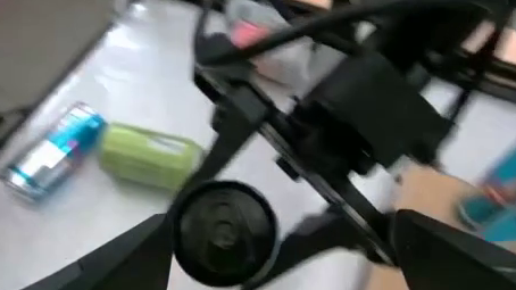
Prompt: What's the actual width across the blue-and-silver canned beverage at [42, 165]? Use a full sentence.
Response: The width of the blue-and-silver canned beverage at [42, 165] is 5.3 cm.

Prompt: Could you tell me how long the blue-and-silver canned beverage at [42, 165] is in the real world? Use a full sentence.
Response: In real life, the blue-and-silver canned beverage at [42, 165] is about 13.4 cm long.

